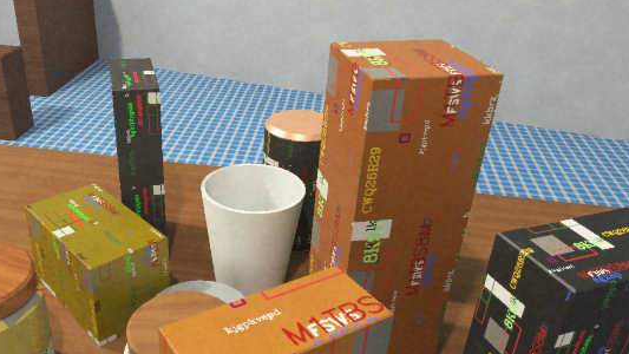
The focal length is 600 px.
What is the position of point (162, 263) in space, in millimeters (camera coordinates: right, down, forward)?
(-117, 67, 449)

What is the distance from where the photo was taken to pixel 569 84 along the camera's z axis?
251.3cm

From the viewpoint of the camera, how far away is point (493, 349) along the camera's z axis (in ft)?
0.91

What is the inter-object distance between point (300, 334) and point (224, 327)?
1.14 inches

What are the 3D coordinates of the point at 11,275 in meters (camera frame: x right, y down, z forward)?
(-0.189, 0.062, 0.352)

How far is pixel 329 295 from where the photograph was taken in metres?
0.25

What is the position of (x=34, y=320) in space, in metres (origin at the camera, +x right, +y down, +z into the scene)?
(-0.177, 0.091, 0.358)

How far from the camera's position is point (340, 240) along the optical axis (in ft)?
1.27

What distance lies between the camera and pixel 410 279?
396 millimetres

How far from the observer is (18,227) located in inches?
22.18

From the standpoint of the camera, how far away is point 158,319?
0.32 m

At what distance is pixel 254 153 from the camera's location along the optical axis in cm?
218.7

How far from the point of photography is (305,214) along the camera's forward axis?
54.5cm
